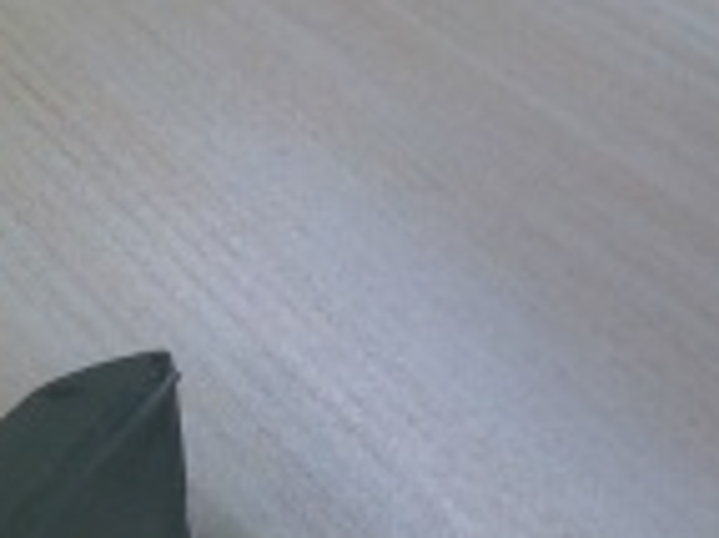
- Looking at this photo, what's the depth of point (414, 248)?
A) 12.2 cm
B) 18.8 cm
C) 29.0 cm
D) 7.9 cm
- A
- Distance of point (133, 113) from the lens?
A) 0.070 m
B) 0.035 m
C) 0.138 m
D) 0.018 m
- C
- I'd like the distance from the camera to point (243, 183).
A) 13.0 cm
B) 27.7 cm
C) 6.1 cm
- A
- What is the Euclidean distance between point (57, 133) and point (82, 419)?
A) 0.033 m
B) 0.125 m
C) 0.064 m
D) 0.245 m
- C
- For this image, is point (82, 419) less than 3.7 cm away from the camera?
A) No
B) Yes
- A
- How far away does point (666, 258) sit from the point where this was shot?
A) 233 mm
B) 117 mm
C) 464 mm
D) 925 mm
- B
